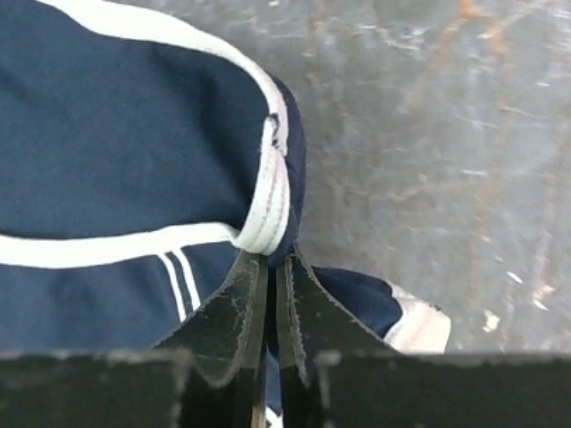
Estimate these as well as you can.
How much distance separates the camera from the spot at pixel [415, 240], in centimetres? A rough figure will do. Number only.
21
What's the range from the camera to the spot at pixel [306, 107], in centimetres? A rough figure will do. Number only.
18
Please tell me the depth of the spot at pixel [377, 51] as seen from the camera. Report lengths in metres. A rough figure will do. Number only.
0.17
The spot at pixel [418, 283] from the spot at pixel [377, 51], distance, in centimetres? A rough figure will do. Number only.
10
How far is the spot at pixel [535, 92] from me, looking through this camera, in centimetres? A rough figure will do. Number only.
19
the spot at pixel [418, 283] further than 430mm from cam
no
